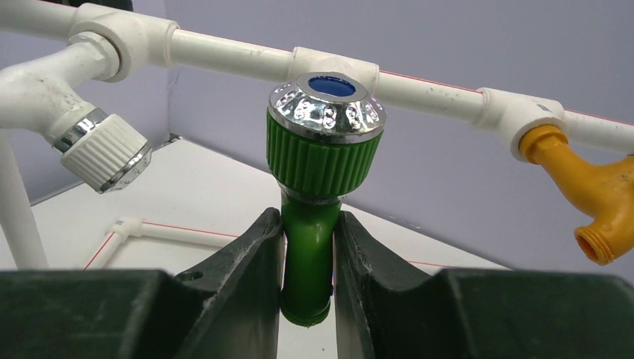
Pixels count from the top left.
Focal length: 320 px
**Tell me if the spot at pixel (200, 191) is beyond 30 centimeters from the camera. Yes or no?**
Yes

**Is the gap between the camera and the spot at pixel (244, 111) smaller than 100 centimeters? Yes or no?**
Yes

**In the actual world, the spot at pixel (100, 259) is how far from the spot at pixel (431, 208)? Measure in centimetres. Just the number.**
63.6

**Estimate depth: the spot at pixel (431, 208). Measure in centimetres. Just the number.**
72.5

